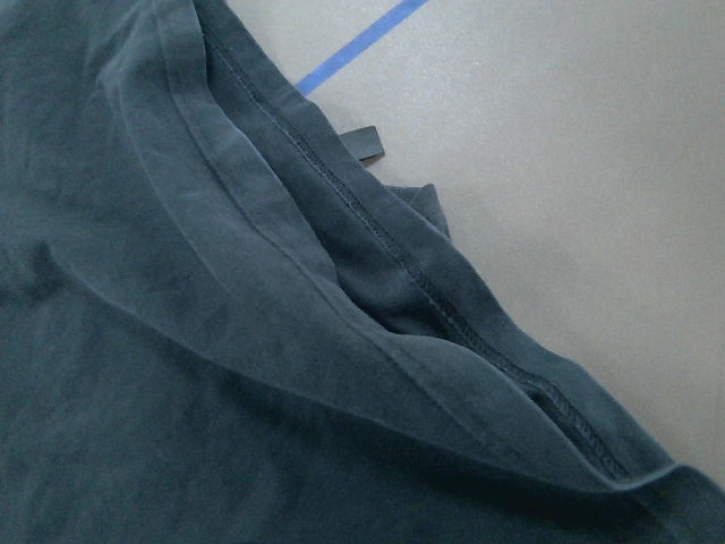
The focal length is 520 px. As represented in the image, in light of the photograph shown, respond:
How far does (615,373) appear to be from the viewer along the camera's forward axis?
196mm

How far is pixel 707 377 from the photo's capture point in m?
0.188

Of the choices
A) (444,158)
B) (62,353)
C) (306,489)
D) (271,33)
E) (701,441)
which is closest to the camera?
(701,441)

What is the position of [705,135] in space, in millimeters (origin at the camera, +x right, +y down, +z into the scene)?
(137, -54, 209)

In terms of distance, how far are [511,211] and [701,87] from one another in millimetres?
91

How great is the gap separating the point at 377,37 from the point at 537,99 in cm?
8.9

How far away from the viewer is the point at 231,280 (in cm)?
21.3

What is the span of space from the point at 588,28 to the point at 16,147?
0.325 metres

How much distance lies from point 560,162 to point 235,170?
0.480ft

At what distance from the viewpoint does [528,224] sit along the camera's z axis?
0.724 feet

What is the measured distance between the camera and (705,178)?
205 mm

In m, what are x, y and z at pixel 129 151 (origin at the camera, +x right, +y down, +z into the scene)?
(-0.127, -0.065, 0.285)

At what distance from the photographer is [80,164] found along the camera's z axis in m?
0.294

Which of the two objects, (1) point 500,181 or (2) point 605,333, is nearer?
(2) point 605,333

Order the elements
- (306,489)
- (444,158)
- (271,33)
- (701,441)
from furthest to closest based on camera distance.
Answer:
(271,33), (444,158), (306,489), (701,441)

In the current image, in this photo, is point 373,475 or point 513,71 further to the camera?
point 513,71

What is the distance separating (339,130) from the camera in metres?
0.260

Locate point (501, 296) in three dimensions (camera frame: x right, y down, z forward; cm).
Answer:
(5.7, 1.1, 21.6)

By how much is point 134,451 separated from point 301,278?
11.7cm

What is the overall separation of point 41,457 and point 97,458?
0.114 ft

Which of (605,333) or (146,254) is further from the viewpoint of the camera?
(146,254)

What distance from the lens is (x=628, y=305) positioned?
202 millimetres

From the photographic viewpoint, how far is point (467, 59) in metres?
0.249
